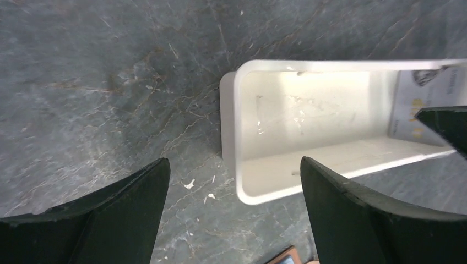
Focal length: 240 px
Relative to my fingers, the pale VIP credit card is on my right.
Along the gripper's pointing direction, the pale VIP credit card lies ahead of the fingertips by 124 millimetres.
